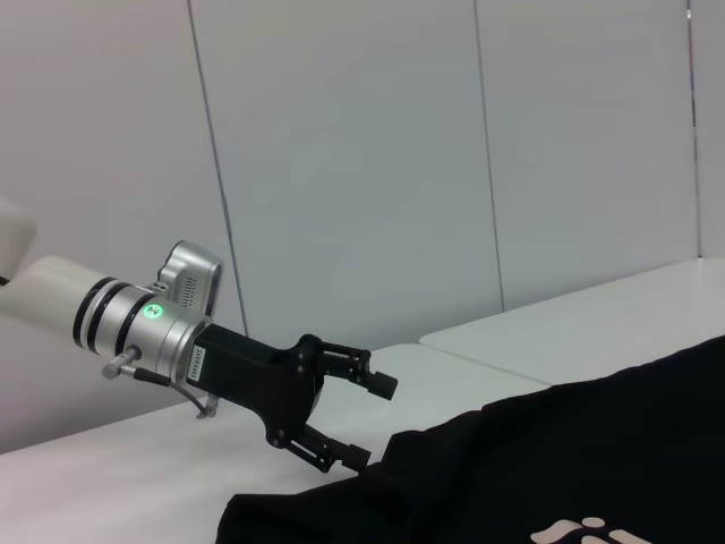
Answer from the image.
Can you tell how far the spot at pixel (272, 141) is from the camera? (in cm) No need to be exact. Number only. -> 86
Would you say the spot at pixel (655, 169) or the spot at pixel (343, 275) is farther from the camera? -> spot at pixel (655, 169)
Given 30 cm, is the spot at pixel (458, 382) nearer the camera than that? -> no
